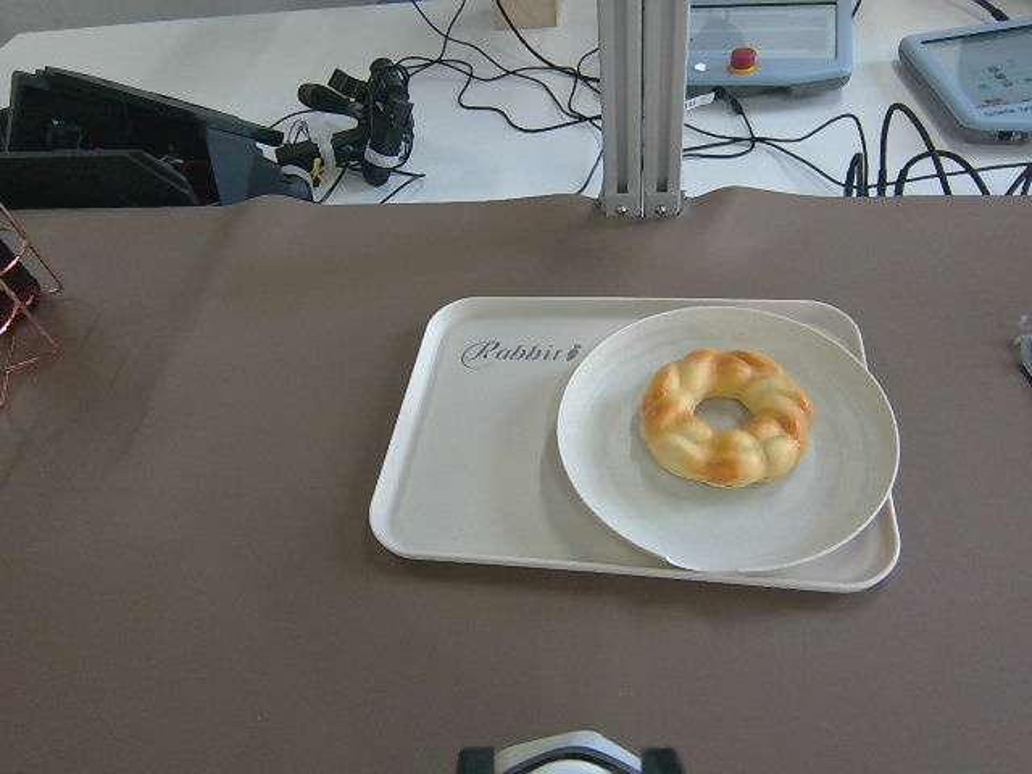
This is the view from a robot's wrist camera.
- I'm wondering whether the round white plate is less wide than 10 inches. (yes/no)
- Yes.
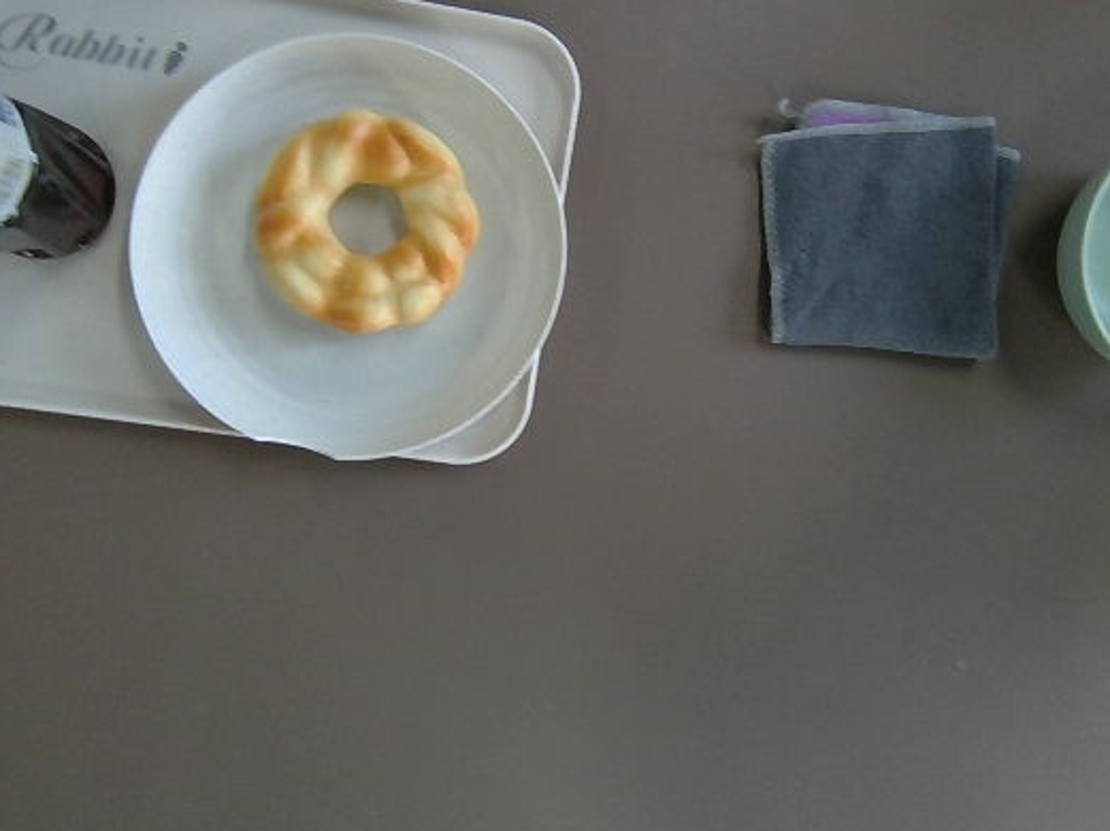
- I'm wondering whether the grey cloth is less wide than 10 inches. (yes/no)
- Yes.
